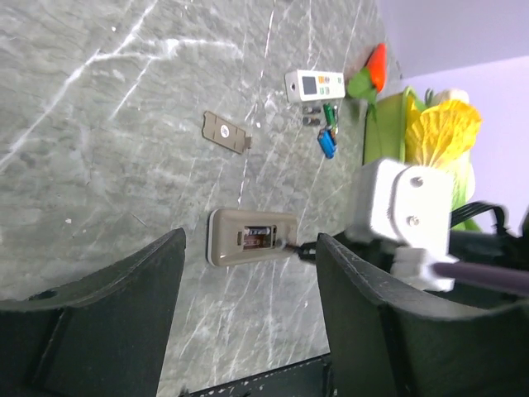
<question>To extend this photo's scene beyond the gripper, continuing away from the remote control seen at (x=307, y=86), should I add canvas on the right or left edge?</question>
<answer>left</answer>
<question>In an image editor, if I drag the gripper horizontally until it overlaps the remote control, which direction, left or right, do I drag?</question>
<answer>right</answer>
